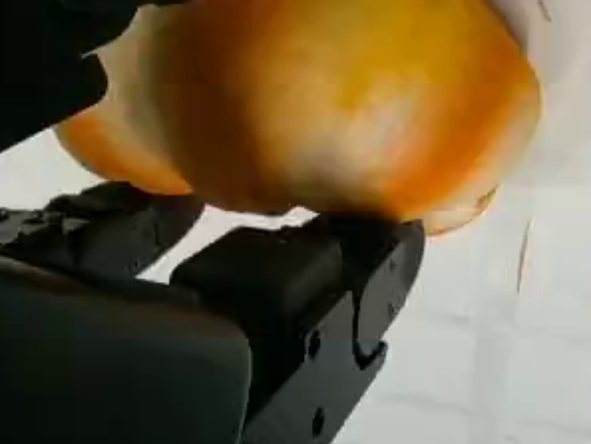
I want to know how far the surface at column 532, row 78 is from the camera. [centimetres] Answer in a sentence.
The surface at column 532, row 78 appears at a camera distance of 15.1 cm.
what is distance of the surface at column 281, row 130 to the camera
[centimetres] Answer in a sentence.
From the lens, the surface at column 281, row 130 is about 12.9 cm away.
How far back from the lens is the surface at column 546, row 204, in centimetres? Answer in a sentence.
The z-distance from the camera to the surface at column 546, row 204 is 20.0 cm.
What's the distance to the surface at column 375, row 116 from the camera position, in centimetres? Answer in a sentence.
The camera's distance to the surface at column 375, row 116 comes out to 12.9 cm.
